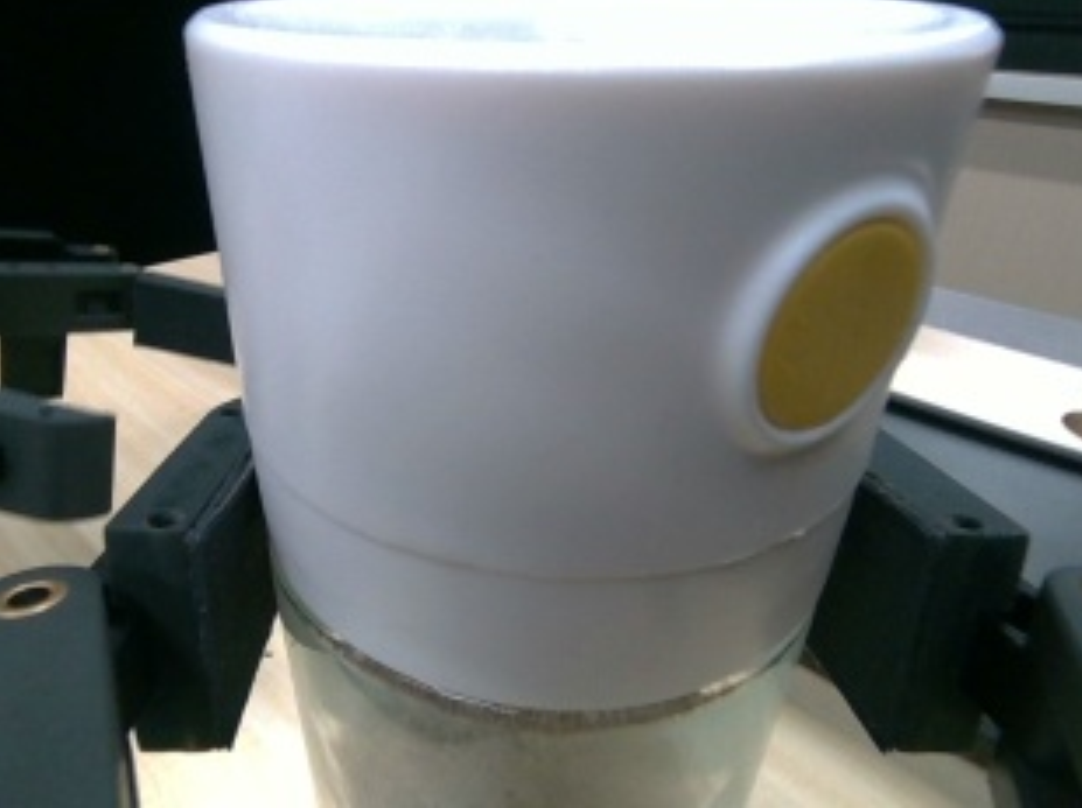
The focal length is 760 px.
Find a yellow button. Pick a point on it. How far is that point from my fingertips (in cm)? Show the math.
Where the fingertips would meet: at (517, 432), depth ≈ 11.2 cm
Yellow button: at (842, 320), depth ≈ 5.4 cm
Forward = object depth - fingertip depth = 5.4 - 11.2 = -5.8 cm
Right of the fingertips ≈ 1.8 cm
Down from the fingertips ≈ -1.1 cm
Distance = sqrt(forward^2 + right^2 + down^2) = sqrt((-5.8)^2 + 1.8^2 + (-1.1)^2) = 6.2 cm
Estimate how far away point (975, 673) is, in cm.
7.5
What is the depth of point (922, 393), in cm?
37.7
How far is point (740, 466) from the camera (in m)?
0.058
